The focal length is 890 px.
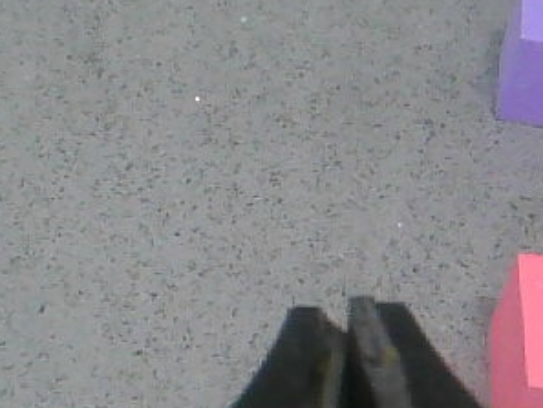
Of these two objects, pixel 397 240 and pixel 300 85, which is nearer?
pixel 397 240

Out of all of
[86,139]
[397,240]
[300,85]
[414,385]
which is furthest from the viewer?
[300,85]

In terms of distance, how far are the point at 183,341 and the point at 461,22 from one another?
278mm

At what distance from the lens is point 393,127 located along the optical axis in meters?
0.490

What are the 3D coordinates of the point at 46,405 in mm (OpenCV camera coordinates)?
(-91, 82, 381)

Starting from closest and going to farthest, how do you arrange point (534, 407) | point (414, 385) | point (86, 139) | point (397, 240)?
point (414, 385) → point (534, 407) → point (397, 240) → point (86, 139)

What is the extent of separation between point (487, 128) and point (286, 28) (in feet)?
0.452

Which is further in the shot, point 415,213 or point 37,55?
point 37,55

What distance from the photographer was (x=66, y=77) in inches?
19.86

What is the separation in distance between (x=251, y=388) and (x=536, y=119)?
1.398ft

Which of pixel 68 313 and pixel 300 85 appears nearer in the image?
pixel 68 313

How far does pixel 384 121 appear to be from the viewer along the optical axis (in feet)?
1.614

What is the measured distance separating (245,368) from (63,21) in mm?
253

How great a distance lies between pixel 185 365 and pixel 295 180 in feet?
0.384

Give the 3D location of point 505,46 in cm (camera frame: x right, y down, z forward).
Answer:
(13.3, -9.0, 49.9)

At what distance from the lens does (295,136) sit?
482mm

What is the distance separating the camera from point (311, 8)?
55.4 centimetres

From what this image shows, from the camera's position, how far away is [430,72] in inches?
20.48

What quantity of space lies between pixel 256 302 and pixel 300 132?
11.1cm

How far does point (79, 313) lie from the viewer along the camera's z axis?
409 mm

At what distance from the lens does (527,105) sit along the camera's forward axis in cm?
48.4

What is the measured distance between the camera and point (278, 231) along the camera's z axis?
441mm

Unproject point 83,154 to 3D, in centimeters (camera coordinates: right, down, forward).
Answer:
(-9.6, -2.6, 46.9)
